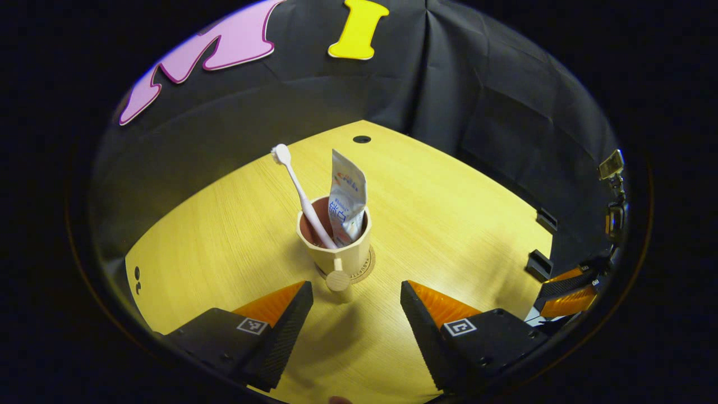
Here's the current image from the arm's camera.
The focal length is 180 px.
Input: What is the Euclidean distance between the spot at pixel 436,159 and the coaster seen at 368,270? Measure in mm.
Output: About 366 mm, straight-line.
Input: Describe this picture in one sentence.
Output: A fisheye view shows a cup holding a white toothbrush and a tube on a light wooden table, with black and orange gripper fingers in front and dark fabric behind.
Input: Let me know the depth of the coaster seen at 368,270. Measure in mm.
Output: The camera is 237 mm from the coaster seen at 368,270.
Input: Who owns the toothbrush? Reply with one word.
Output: Unknown
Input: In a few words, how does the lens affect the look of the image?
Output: Strong fisheye distortion with dark edges
